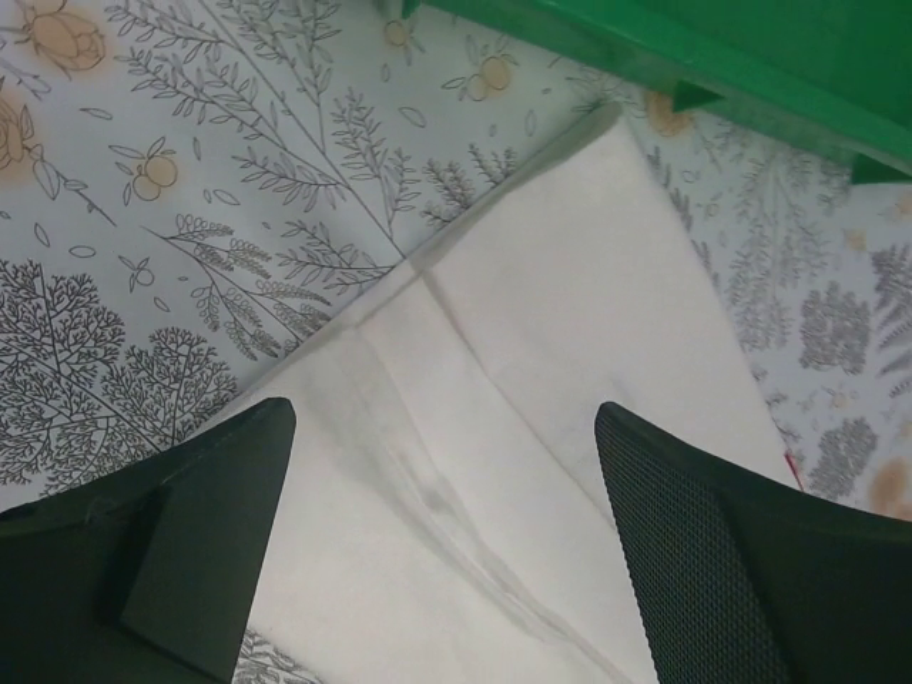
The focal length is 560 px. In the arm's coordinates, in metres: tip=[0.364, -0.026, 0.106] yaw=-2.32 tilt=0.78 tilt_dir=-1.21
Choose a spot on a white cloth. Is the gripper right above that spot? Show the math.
White cloth: pixel (445, 552)
Going straight down, the gripper lands at: (358, 354)
Error right in the picture: about 0.040 m
Error up in the picture: about -0.098 m
Picture right, in the arm's axes = (cos(yaw), sin(yaw)) = (cos(-2.32), sin(-2.32)) = (-0.681, -0.732)
Picture up, in the arm's axes = (-sin(yaw), cos(yaw)) = (0.732, -0.681)
Move = error right * picture right + error up * picture up = 0.040 * (-0.681, -0.732) + (-0.098) * (0.732, -0.681) = (-0.099, 0.037) m
Goal = tip + move = (0.364, -0.026) + (-0.099, 0.037) = (0.265, 0.011) m
Distance to move = sqrt((-0.099)^2 + 0.037^2) = 0.106 m
Lined up (within 0.02 m)? 0.106 >= 0.02, so no
